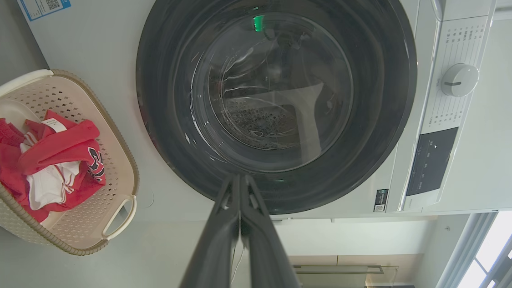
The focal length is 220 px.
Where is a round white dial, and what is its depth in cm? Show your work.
Pixel: (462, 74)
Endpoints: (454, 96), (465, 64)
Span in pixels = sqrt((465 - 454)^2 + (96 - 64)^2) = 34 px
True span ≈ 5.8 cm
Depth = focal length * true span / span in pixels = 220 * 5.8 / 34 = 37.5 cm
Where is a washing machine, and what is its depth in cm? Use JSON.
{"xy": [296, 84], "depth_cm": 43.2}
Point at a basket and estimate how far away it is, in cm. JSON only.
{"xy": [45, 90], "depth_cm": 34.4}
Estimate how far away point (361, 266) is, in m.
3.22
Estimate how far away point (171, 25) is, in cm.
34.6
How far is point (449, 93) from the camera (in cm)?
41.1
